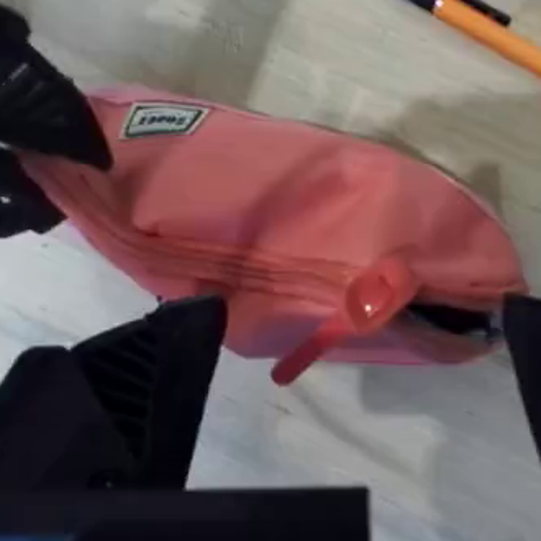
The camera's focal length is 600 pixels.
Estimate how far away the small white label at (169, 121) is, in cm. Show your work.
True size: about 3.1 cm
Endpoints: (127, 121), (200, 121)
Apparent size = 200 - 127 = 73 px
Distance = focal length * true size / apparent size = 600 * 3.1 / 73 = 25.5 cm
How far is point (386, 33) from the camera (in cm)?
27.2
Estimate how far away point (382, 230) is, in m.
0.234
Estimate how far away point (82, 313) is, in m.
0.318
